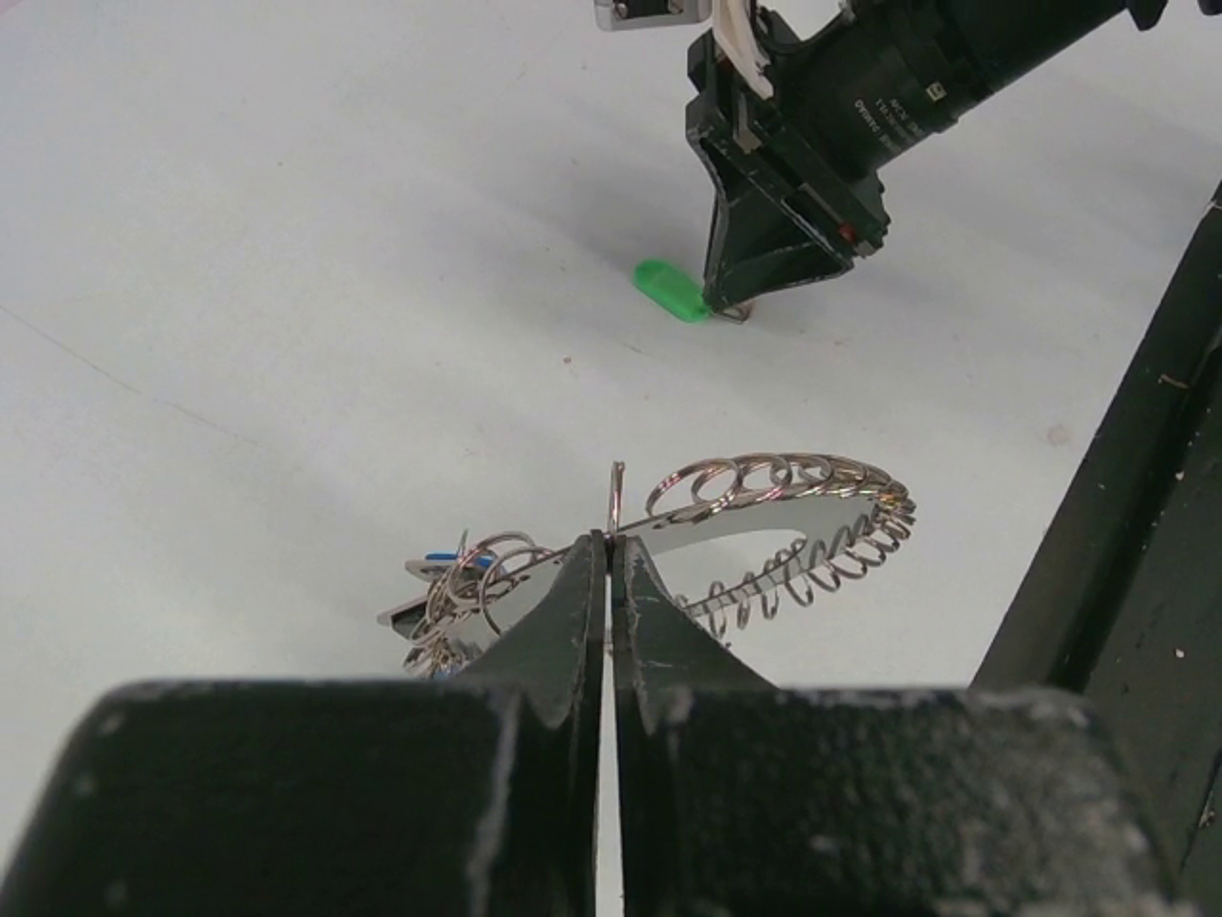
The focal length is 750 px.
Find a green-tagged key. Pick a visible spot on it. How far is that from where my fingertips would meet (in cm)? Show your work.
Where the fingertips would meet: pixel (608, 553), depth ≈ 14.9 cm
Green-tagged key: pixel (655, 277), depth ≈ 40.8 cm
Ahead = object depth - fingertip depth = 40.8 - 14.9 = 25.9 cm
Right of the fingertips ≈ 2.3 cm
Down from the fingertips ≈ -12.0 cm
Distance = sqrt(ahead^2 + right^2 + down^2) = sqrt(25.9^2 + 2.3^2 + (-12.0)^2) = 28.6 cm
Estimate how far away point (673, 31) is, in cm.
48.0
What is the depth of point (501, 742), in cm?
3.6
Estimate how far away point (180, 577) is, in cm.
34.7
